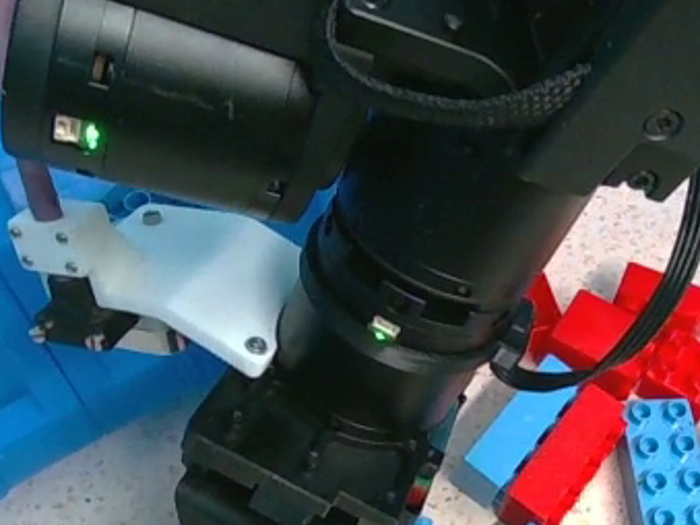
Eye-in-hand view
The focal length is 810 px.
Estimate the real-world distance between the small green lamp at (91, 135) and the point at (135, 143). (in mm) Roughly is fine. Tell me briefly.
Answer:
Close to 8 millimetres.
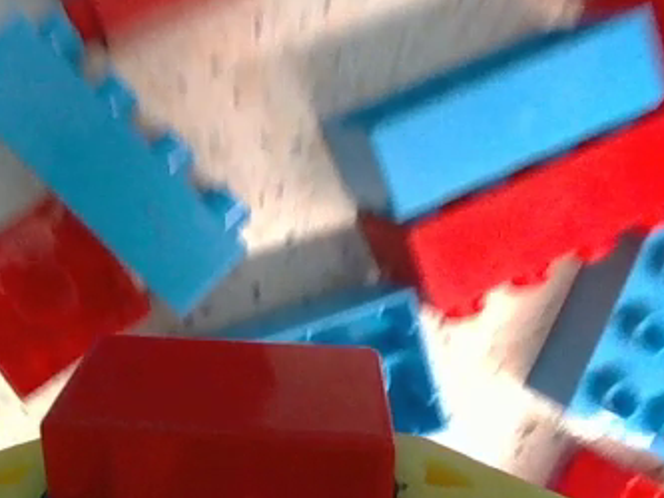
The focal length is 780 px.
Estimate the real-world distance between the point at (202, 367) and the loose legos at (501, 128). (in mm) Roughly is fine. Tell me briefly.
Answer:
Close to 100 millimetres.
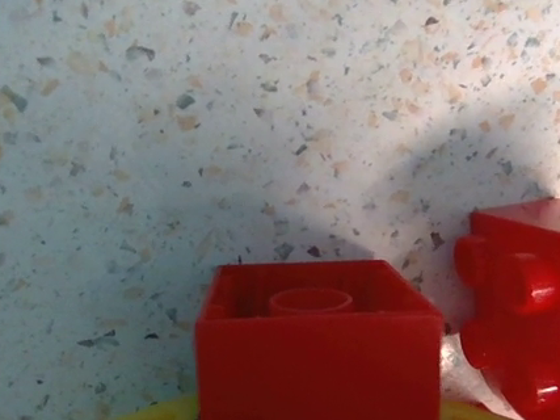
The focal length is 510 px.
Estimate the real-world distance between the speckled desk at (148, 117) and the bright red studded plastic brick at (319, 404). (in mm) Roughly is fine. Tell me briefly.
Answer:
Close to 55 millimetres.
